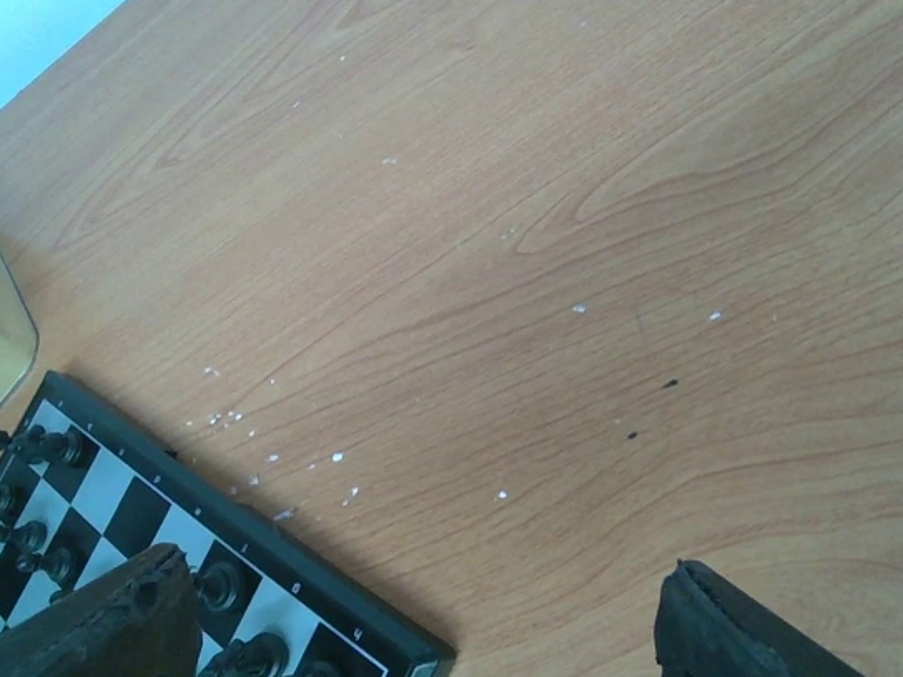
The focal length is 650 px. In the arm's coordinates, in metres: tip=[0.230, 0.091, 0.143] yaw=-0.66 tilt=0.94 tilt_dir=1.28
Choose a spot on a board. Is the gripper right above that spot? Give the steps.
Board: at (127, 498)
Spot straight below the gripper: (628, 598)
Error right in the image ≈ -0.218 m
Error up in the image ≈ 0.046 m
Image right, in the arm's axes = (cos(yaw), sin(yaw)) = (cos(-0.66), sin(-0.66)) = (0.790, -0.613)
Image up, in the arm's axes = (-sin(yaw), cos(yaw)) = (0.613, 0.790)
Move = error right · image right + error up · image up = -0.218 · (0.790, -0.613) + 0.046 · (0.613, 0.790) = (-0.144, 0.170) m
Goal = tip + move = (0.230, 0.091) + (-0.144, 0.170) = (0.086, 0.261) m
Length of the move = √((-0.144)² + 0.170²) = 0.223 m
Lined up (within 0.02 m)? 0.223 ≥ 0.02, so no
